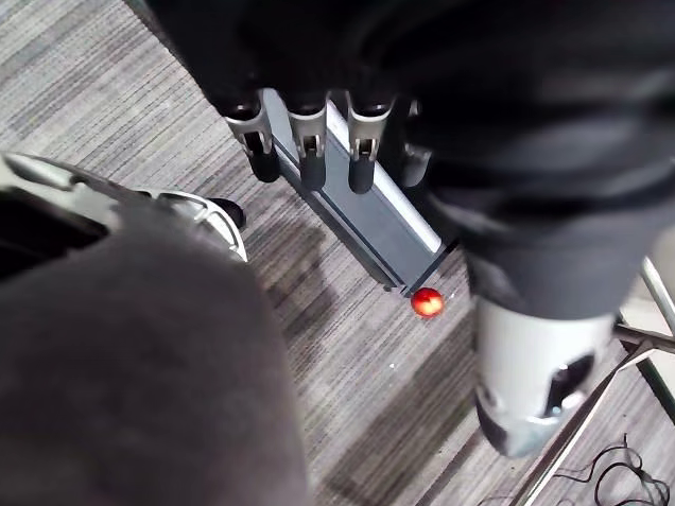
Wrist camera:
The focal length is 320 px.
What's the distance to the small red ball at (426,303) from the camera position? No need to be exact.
Its depth is about 24 in.
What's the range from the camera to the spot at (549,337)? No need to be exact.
The depth is 3 in.
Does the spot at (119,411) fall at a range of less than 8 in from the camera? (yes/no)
Yes
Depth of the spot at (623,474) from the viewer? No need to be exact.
I'd estimate 32 in.
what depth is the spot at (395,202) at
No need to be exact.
Estimated at 19 in.
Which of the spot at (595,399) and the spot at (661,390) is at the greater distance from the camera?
My answer is the spot at (661,390).
